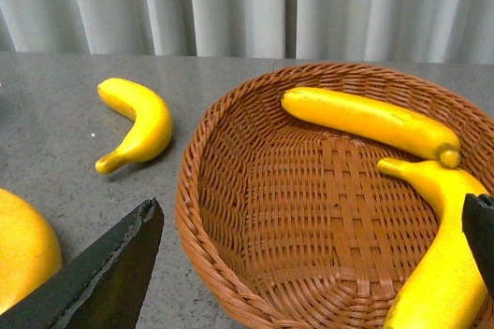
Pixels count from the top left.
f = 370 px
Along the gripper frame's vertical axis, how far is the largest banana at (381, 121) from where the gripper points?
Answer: down by 11.2cm
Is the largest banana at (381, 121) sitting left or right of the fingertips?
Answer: right
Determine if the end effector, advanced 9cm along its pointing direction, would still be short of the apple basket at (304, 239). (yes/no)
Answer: yes
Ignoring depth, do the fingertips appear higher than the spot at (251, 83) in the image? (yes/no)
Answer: no
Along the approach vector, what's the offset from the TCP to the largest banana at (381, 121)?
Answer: 23.9cm
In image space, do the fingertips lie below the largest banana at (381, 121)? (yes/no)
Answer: yes
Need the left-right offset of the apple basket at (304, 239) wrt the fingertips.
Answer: right by 1.7cm
